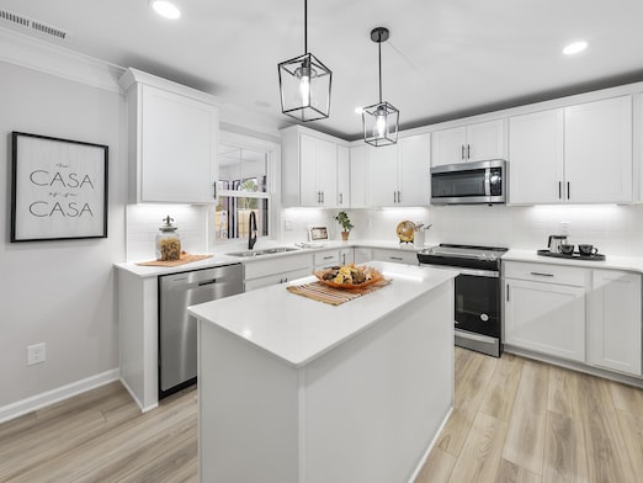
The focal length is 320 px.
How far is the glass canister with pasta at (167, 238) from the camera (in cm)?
263.0
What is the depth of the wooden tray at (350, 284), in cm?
171.8
